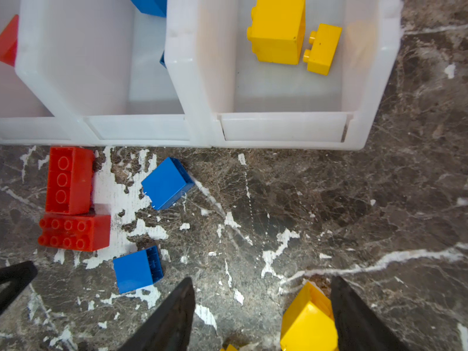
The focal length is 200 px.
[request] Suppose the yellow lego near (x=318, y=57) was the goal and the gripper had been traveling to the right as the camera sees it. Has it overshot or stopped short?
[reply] Stopped short.
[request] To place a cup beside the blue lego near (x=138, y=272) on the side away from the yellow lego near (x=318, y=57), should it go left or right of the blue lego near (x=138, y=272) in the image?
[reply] Left.
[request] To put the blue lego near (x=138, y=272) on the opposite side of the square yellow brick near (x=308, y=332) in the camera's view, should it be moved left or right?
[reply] Right.
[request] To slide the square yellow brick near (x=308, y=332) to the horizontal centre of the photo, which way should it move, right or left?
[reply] Left.
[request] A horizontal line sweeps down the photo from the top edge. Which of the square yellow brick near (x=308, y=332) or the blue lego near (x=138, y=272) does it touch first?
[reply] The blue lego.
